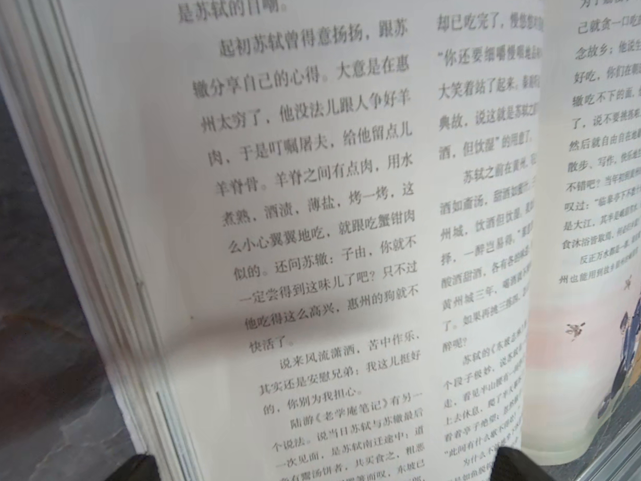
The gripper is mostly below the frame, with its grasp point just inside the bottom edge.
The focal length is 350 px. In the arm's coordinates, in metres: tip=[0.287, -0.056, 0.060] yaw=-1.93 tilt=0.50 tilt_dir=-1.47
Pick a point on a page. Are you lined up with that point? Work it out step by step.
Page: at (633, 16)
Where the gripper would land: (278, 386)
Offset right in the image ≈ 0.139 m
Offset up in the image ≈ 0.126 m
Image right, in the arm's axes = (cos(yaw), sin(yaw)) = (cos(-1.93), sin(-1.93)) = (-0.352, -0.936)
Image up, in the arm's axes = (-sin(yaw), cos(yaw)) = (0.936, -0.352)
Move = offset right × image right + offset up × image up = 0.139 × (-0.352, -0.936) + 0.126 × (0.936, -0.352) = (0.069, -0.174) m
Target = tip + move = (0.287, -0.056) + (0.069, -0.174) = (0.356, -0.230) m
Length of the move = √(0.069² + (-0.174)²) = 0.187 m
Lined up (within 0.02 m)? 0.187 ≥ 0.02, so no
